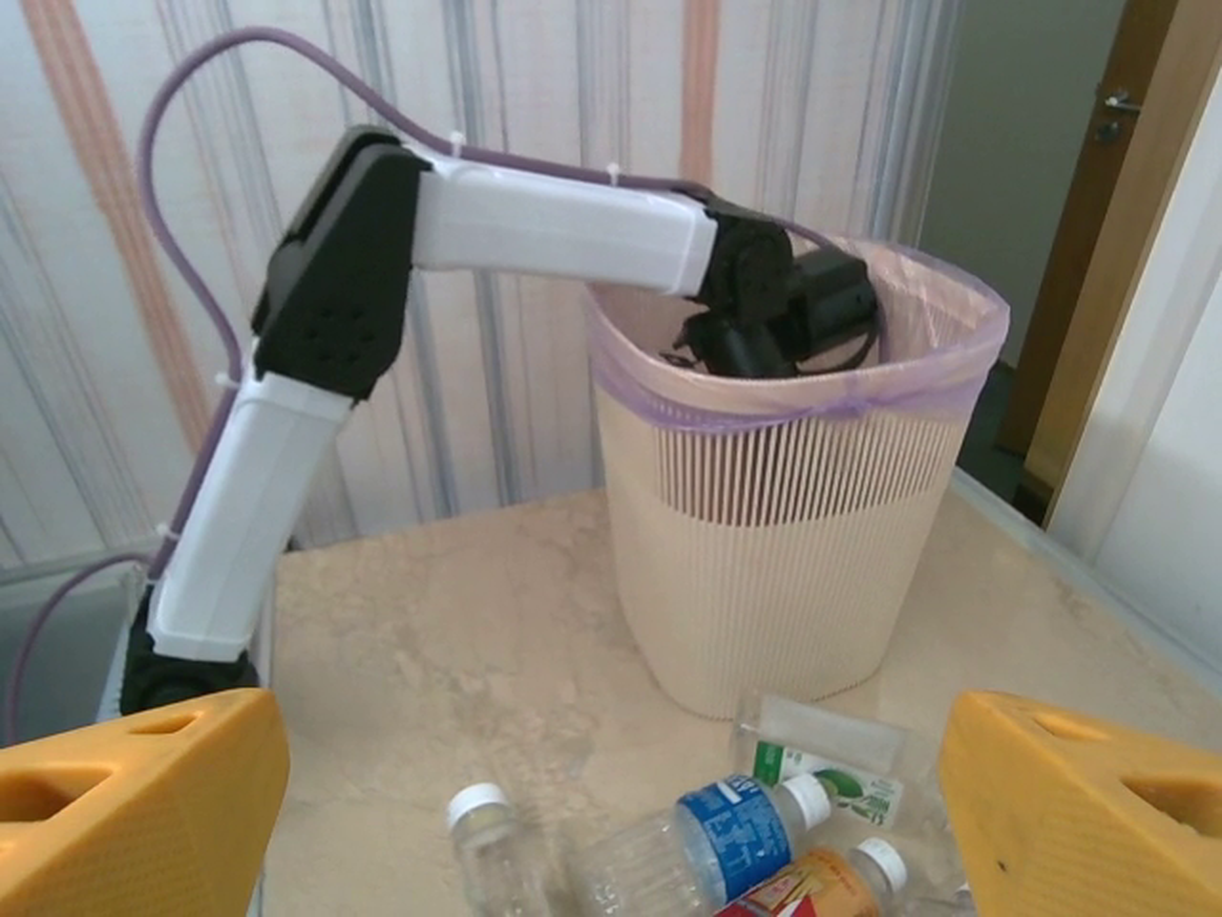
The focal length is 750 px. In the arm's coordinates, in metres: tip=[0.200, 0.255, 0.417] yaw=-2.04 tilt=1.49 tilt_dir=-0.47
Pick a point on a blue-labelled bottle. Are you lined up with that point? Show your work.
Blue-labelled bottle: pixel (734, 839)
Going straight down, the gripper lands: below the image
Offset right in the image: about 0.071 m
Offset up in the image: about 0.194 m
Image right, in the arm's axes = (cos(yaw), sin(yaw)) = (cos(-2.04), sin(-2.04)) = (-0.452, -0.892)
Image up, in the arm's axes = (-sin(yaw), cos(yaw)) = (0.892, -0.452)
Move = offset right * image right + offset up * image up = 0.071 * (-0.452, -0.892) + 0.194 * (0.892, -0.452) = (0.141, -0.151) m
New position = tip + move = (0.200, 0.255) + (0.141, -0.151) = (0.341, 0.104) m
Distance to move = sqrt(0.141^2 + (-0.151)^2) = 0.207 m
Lined up (within 0.02 m)? 0.207 >= 0.02, so no
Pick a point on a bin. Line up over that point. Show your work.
Bin: pixel (783, 554)
Going straight down, the gripper lands: below the image
Offset right in the image: about 0.111 m
Offset up in the image: about 0.321 m
Image right, in the arm's axes = (cos(yaw), sin(yaw)) = (cos(-2.04), sin(-2.04)) = (-0.452, -0.892)
Image up, in the arm's axes = (-sin(yaw), cos(yaw)) = (0.892, -0.452)
Move = offset right * image right + offset up * image up = 0.111 * (-0.452, -0.892) + 0.321 * (0.892, -0.452) = (0.236, -0.244) m
New position = tip + move = (0.200, 0.255) + (0.236, -0.244) = (0.436, 0.011) m
Distance to move = sqrt(0.236^2 + (-0.244)^2) = 0.339 m
Already lined up (within 0.02 m)? 0.339 >= 0.02, so no
